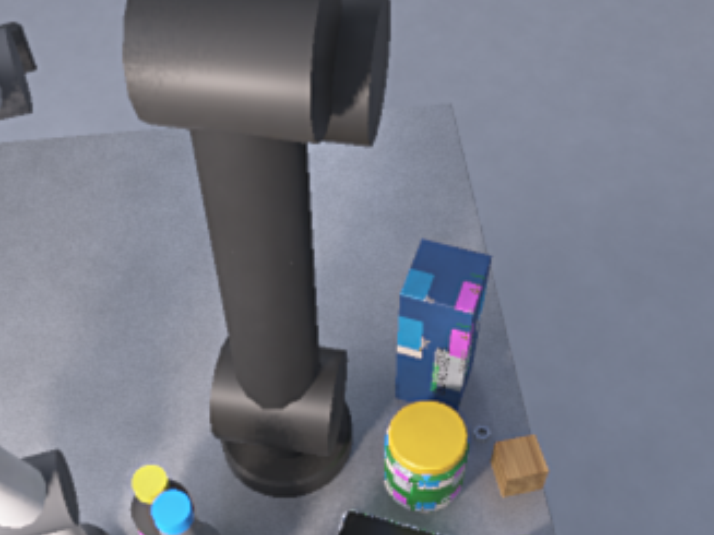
Along the camera's viewing axis, the surface at (304, 153) is 0.665 metres out.
In this image, the depth of the surface at (243, 470) is roughly 0.928 metres.
From where the picture was taken, the block located at (518, 466) is about 0.918 metres away.
Looking through the camera, the surface at (376, 333) is about 1.076 metres away.
From the viewpoint of this photo, the surface at (332, 158) is 1.257 metres away.
The camera sees the surface at (335, 354) at a depth of 0.887 metres.
The surface at (367, 330) is at a depth of 1.078 metres.
Going straight from the block located at (518, 466) to the surface at (357, 282) covers 0.318 metres.
